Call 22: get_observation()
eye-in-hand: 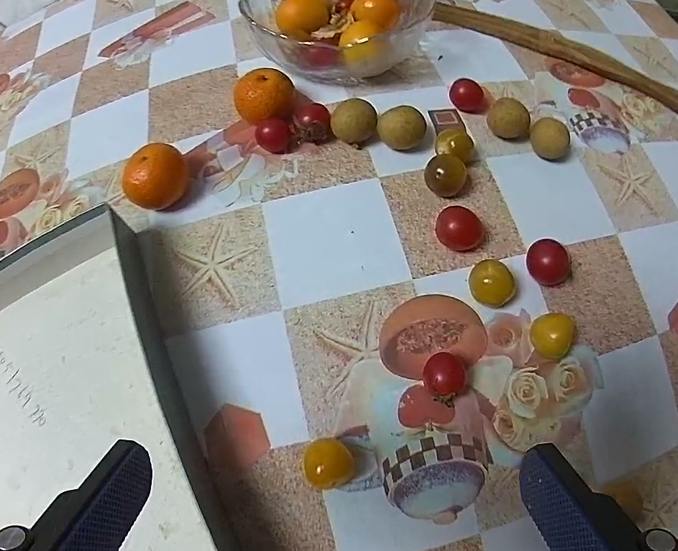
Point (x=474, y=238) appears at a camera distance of 21.3 cm.
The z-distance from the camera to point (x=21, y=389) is 19.7 cm.
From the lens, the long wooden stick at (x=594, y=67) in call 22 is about 27.3 cm away.
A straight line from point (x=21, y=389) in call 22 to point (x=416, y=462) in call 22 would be 21.6 cm long.
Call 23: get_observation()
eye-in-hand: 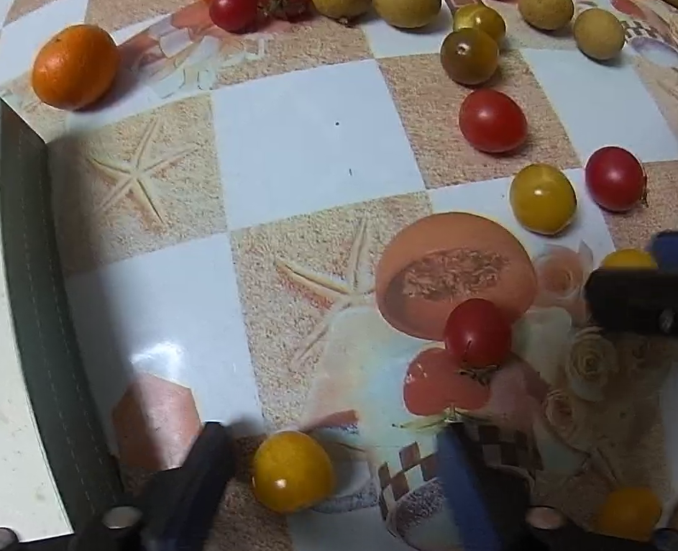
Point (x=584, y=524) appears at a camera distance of 11.0 cm.
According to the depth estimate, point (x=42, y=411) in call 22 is 19.2 cm from the camera.
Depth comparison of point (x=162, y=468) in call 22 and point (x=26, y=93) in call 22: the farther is point (x=26, y=93) in call 22.
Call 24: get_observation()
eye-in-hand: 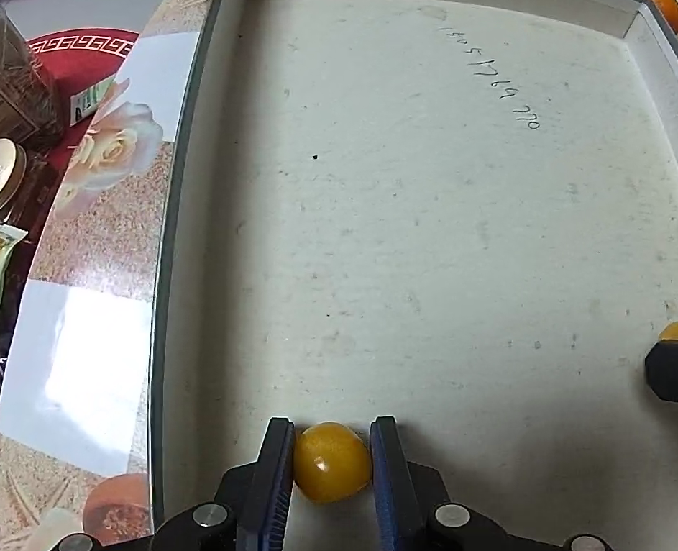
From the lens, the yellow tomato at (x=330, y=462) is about 10.4 cm away.
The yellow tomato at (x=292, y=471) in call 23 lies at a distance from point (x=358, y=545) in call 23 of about 3.5 cm.
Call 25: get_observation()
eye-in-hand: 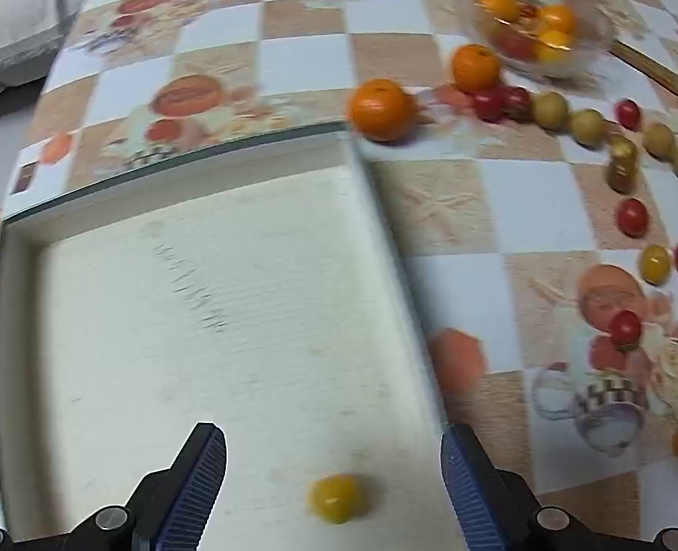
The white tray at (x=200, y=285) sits 21.9 cm from the camera.
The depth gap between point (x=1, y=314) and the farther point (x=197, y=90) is 9.2 cm.
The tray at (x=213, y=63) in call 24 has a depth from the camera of 14.9 cm.
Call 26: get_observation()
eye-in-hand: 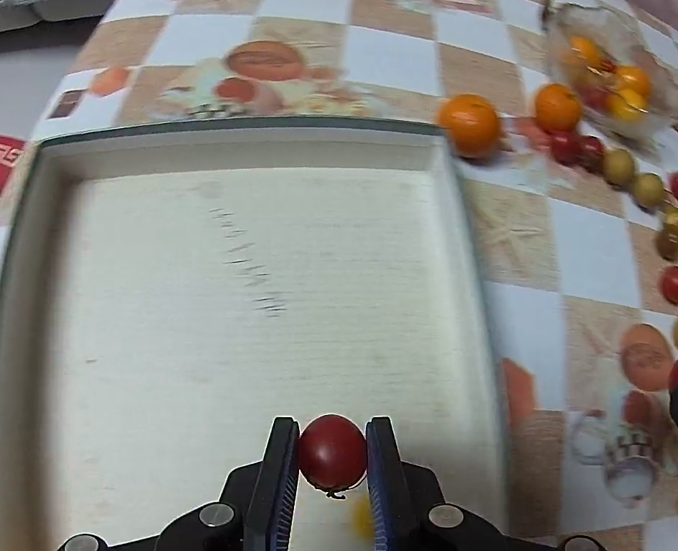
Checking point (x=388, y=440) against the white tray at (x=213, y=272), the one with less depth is point (x=388, y=440).
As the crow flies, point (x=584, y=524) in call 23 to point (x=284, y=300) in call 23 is 12.1 cm.
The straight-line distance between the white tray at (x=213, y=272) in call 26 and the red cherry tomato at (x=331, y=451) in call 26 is 11.6 cm.
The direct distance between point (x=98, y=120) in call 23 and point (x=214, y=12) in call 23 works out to 6.5 cm.
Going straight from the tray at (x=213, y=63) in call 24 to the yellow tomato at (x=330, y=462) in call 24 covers 14.2 cm.
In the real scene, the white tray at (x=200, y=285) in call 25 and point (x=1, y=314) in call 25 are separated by 11.6 cm, point to point.
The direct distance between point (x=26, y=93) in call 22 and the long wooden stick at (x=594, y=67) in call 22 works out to 47.1 cm.
